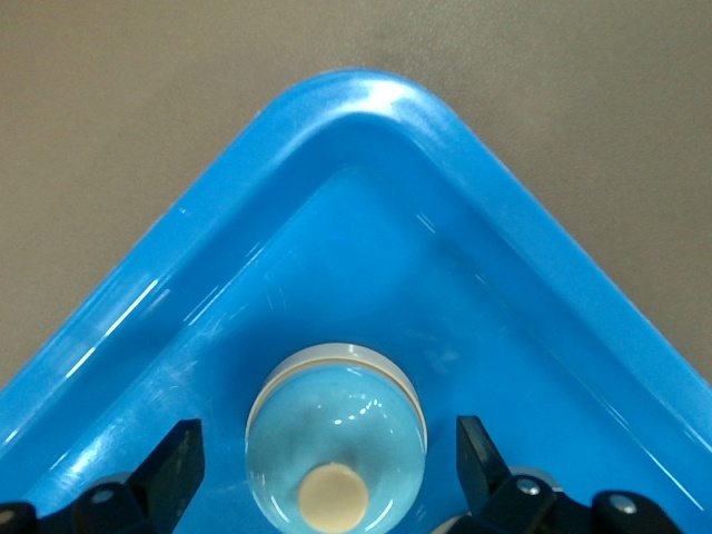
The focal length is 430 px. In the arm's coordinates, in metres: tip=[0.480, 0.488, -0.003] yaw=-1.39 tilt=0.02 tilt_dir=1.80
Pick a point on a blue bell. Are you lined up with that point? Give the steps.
Blue bell: pixel (335, 450)
Spot straight below the gripper: (330, 425)
Gap right in the image ≈ 0.006 m
Gap up in the image ≈ 0.014 m (measured in the arm's xy plane; from this camera angle, the point appears below the landing spot)
Image right, in the arm's axes = (cos(yaw), sin(yaw)) = (cos(-1.39), sin(-1.39)) = (0.180, -0.984)
Image up, in the arm's axes = (-sin(yaw), cos(yaw)) = (0.984, 0.180)
Move = gap right × image right + gap up × image up = 0.006 × (0.180, -0.984) + 0.014 × (0.984, 0.180) = (0.015, -0.003) m
Goal = tip + move = (0.480, 0.488) + (0.015, -0.003) = (0.495, 0.485) m
Length of the move = √(0.015² + (-0.003)²) = 0.015 m
Lined up (within 0.02 m)? 0.015 < 0.02, so yes
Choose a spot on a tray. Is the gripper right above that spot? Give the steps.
Tray: pixel (367, 105)
Spot straight below the gripper: (330, 425)
Gap right in the image ≈ 0.016 m
Gap up in the image ≈ 0.108 m
Image right, in the arm's axes = (cos(yaw), sin(yaw)) = (cos(-1.39), sin(-1.39)) = (0.180, -0.984)
Image up, in the arm's axes = (-sin(yaw), cos(yaw)) = (0.984, 0.180)
Move = gap right × image right + gap up × image up = 0.016 × (0.180, -0.984) + 0.108 × (0.984, 0.180) = (0.109, 0.004) m
Goal = tip + move = (0.480, 0.488) + (0.109, 0.004) = (0.589, 0.492) m
Length of the move = √(0.109² + 0.004²) = 0.109 m
Lined up (within 0.02 m)? 0.109 ≥ 0.02, so no
